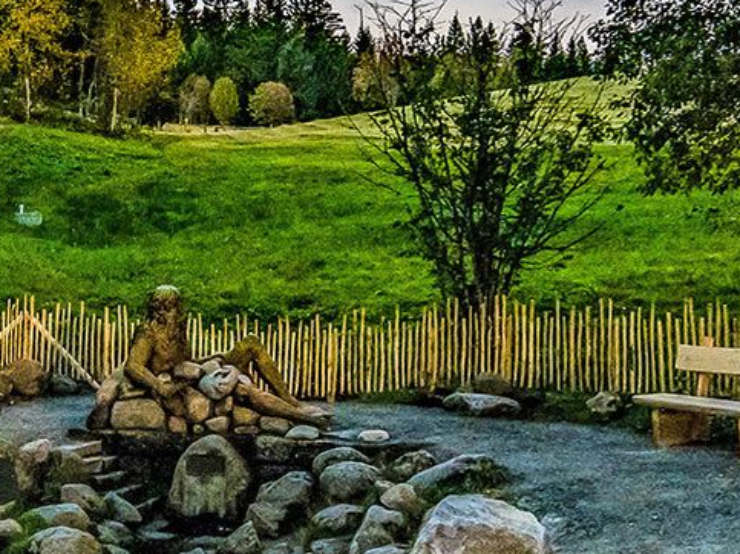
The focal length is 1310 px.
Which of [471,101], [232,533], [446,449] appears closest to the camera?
[232,533]

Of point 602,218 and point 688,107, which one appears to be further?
point 602,218

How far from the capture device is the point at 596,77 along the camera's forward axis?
53.0ft

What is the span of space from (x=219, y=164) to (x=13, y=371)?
22158 mm

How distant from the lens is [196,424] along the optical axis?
15.0 meters

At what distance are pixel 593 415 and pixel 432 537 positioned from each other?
25.0 feet

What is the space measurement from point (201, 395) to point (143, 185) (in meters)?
20.1

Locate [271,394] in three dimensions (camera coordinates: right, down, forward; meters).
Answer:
(-1.20, 1.39, 15.93)

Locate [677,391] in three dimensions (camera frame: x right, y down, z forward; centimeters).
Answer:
(339, 135, 1719)

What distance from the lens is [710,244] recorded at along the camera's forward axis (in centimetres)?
2742

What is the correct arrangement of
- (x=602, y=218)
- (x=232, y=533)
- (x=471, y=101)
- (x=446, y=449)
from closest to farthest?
(x=232, y=533) → (x=446, y=449) → (x=471, y=101) → (x=602, y=218)

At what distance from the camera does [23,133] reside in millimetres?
40315

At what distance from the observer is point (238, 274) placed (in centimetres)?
2620

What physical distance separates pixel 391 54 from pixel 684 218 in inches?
469

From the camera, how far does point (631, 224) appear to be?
30063mm

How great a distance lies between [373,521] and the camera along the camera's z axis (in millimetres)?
10689

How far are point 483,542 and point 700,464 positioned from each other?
449cm

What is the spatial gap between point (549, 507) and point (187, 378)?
5.46m

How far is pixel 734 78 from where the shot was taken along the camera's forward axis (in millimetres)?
13784

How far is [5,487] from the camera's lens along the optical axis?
11581 mm

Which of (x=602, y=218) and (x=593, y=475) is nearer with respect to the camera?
(x=593, y=475)

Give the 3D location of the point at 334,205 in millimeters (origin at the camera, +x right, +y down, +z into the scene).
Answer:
(-984, -1705, 32564)

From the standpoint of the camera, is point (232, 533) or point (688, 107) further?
point (688, 107)
